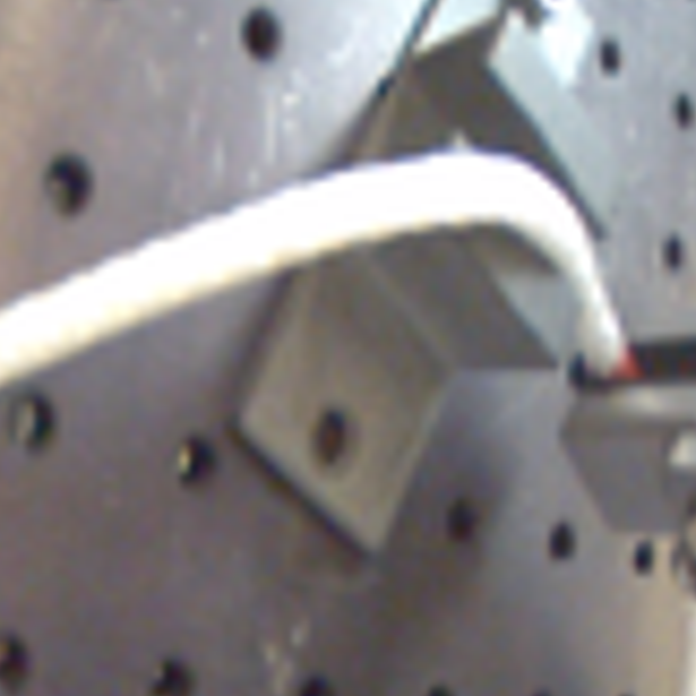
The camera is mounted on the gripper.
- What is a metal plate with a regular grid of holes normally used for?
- It is normally used as a base for bolting down brackets, fixtures and other equipment.
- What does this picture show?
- A thick white cable arches in front of a grey metal bracket on a surface dotted with round holes.
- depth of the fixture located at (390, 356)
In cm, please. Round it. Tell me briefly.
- The z-distance from the camera to the fixture located at (390, 356) is 14 cm.
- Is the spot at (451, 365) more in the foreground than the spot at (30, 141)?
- no
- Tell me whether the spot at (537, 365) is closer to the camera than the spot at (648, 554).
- yes
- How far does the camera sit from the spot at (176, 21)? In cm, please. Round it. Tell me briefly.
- The spot at (176, 21) lies at roughly 12 cm from the camera.
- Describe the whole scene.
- The blurry photo shows a grey metal surface with many round dark holes and an angled metal bracket on it. A white cable curves across from the left and bends down toward a dark grey object at the right edge. There is a small spot of red where the cable meets that object.
